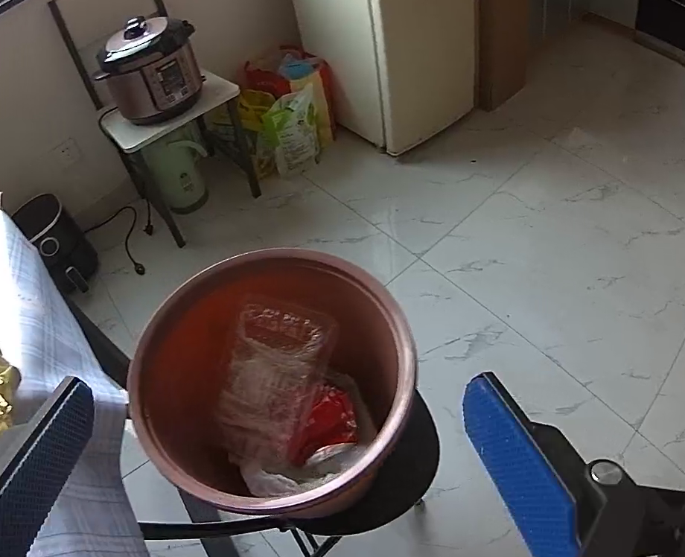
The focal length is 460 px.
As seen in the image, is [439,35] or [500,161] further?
[500,161]

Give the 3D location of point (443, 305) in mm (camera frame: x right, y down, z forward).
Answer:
(277, 76, 1236)

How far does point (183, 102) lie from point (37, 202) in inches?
26.81

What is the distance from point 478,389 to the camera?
107mm

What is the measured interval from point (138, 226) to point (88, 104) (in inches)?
19.13

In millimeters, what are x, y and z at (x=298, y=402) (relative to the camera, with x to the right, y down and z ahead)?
(-43, 130, 467)

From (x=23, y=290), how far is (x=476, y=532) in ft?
3.150

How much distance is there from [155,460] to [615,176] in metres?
1.711

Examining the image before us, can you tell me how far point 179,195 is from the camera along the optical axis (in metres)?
1.497

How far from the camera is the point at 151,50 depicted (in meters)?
1.012

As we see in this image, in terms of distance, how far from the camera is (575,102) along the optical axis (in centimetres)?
176.1

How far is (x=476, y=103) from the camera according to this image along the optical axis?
5.780 ft

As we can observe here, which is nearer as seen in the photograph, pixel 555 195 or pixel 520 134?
pixel 555 195

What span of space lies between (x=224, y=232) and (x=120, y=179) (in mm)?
509

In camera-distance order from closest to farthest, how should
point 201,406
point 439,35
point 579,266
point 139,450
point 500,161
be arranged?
point 201,406, point 139,450, point 579,266, point 439,35, point 500,161

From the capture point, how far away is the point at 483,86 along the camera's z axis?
1.681 metres

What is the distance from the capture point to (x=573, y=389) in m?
1.035

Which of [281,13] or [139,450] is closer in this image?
[139,450]

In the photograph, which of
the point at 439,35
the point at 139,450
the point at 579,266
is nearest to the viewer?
the point at 139,450

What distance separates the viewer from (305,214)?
4.940 ft

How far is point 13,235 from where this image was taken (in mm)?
519

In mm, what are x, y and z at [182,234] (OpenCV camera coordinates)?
(-551, -148, 1510)

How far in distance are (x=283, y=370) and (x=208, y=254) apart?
1064 mm
